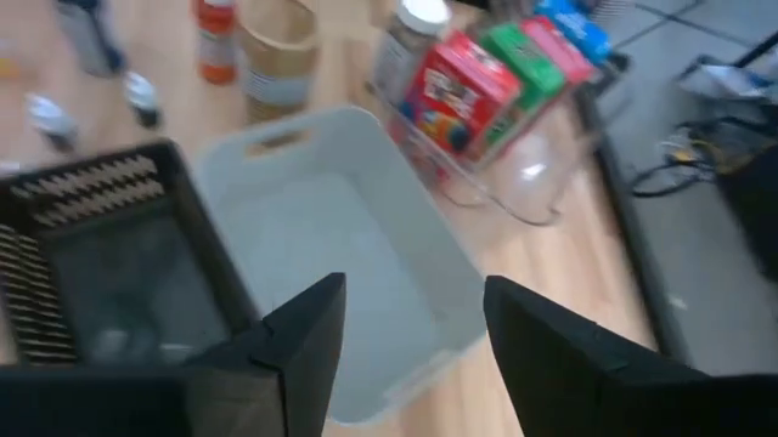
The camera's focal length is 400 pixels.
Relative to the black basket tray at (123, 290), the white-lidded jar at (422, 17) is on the right in the image.
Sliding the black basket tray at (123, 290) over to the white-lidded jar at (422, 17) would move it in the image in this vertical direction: up.
